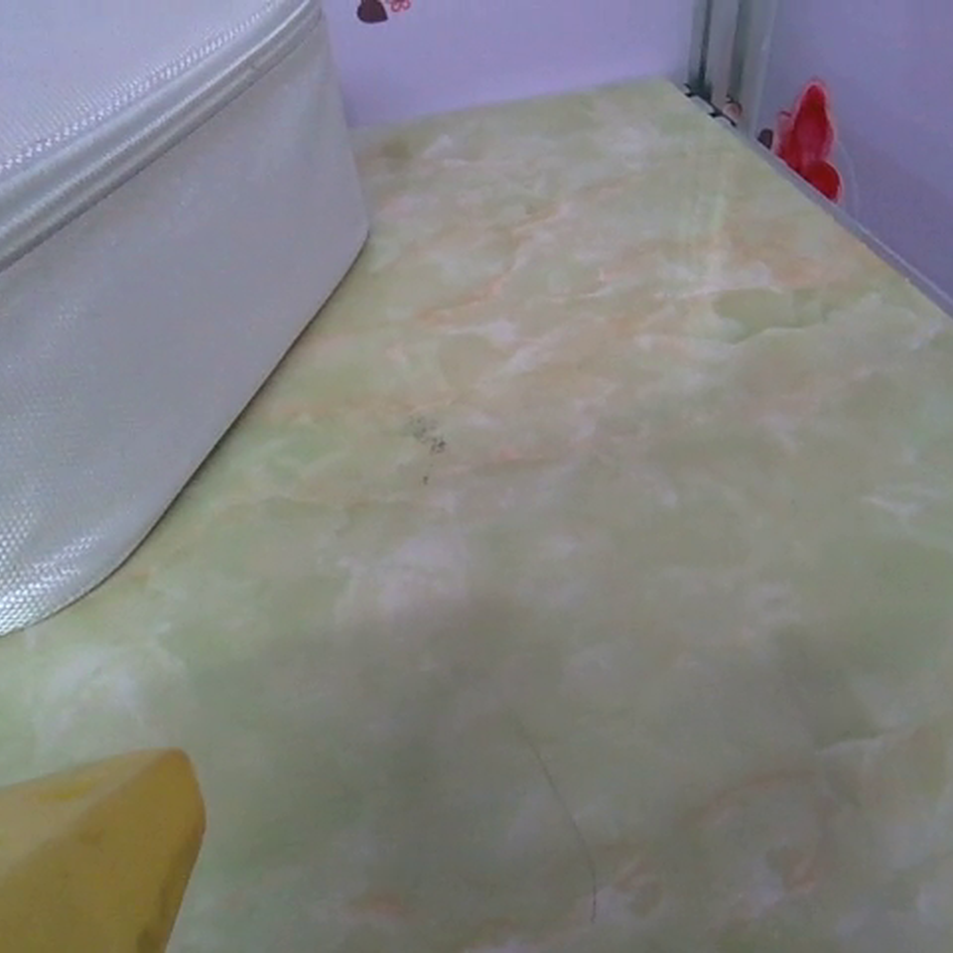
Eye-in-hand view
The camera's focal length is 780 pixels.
How much reach is still needed along the approach axis to get level with the white box at column 88, row 298?
10.3 cm.
Shift needed to aim at the white box at column 88, row 298, excluding any forward motion?
10.9 cm to the left and 3.7 cm up.
